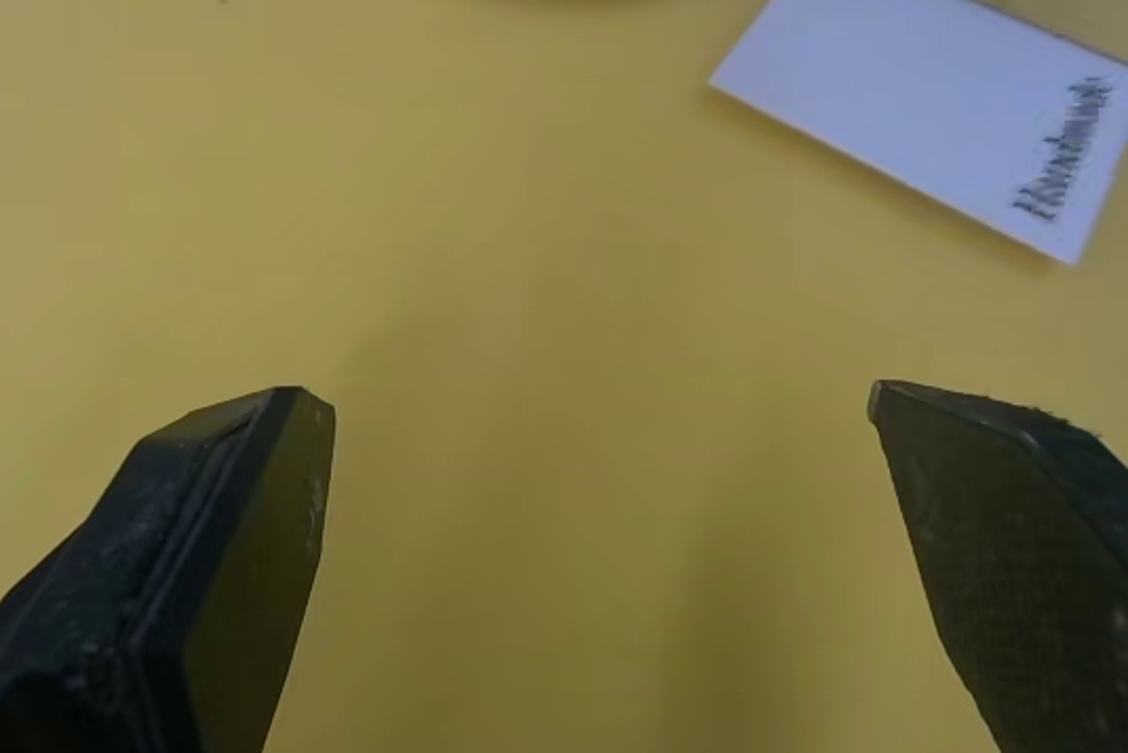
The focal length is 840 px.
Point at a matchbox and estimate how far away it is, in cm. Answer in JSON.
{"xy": [926, 89], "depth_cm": 19.7}
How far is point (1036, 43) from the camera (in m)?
0.212
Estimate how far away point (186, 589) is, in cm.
6.1
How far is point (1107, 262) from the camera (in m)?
0.182
